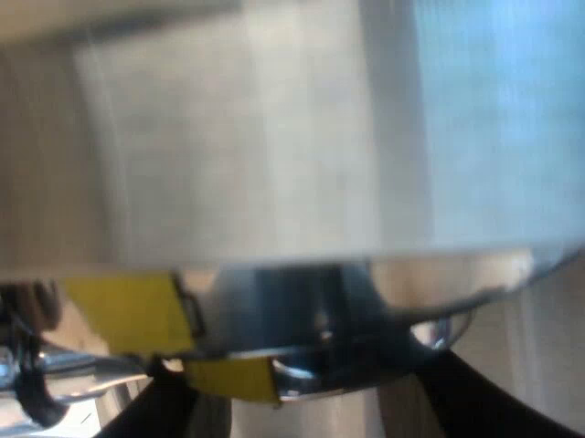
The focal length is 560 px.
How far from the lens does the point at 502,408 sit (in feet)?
0.193

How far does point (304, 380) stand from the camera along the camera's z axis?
0.064 meters
